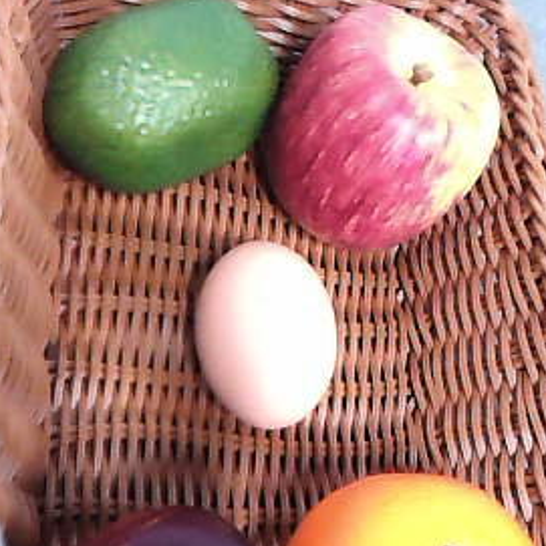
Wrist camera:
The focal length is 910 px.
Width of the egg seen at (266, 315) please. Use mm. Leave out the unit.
43
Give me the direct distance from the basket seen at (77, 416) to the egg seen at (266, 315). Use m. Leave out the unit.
0.065
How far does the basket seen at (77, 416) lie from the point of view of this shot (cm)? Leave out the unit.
27.7
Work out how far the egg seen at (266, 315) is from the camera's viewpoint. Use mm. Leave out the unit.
270
